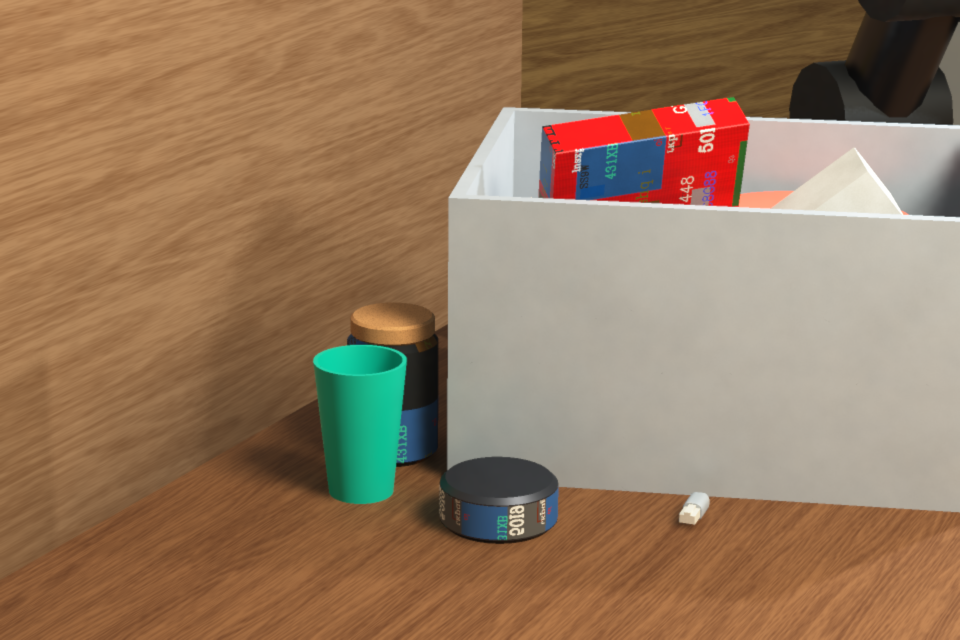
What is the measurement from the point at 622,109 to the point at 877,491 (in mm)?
3579

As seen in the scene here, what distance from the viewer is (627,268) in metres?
1.560

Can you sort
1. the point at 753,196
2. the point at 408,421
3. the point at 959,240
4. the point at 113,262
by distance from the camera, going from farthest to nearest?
the point at 113,262 → the point at 753,196 → the point at 408,421 → the point at 959,240

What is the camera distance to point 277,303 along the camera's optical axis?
2307mm

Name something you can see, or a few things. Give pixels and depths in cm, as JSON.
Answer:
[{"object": "cup", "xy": [360, 419], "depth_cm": 155.8}, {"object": "box", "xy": [649, 156], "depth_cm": 165.3}]

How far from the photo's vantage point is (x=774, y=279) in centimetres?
154.7

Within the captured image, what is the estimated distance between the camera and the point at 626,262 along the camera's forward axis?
155.9 centimetres

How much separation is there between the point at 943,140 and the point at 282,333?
81.9 centimetres

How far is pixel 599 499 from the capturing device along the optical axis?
1.598m

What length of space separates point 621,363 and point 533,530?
5.79 inches

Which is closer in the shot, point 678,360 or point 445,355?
point 678,360

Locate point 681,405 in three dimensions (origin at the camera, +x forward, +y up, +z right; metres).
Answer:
(1.587, -0.063, 0.148)

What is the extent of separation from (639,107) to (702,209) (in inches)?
143.31

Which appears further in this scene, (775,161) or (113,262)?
(113,262)

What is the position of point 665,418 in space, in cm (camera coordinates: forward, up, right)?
(159.2, -7.3, 13.7)

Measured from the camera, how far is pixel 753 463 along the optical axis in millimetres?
1593

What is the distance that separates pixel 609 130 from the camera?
5.408 feet

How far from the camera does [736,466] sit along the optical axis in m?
1.595
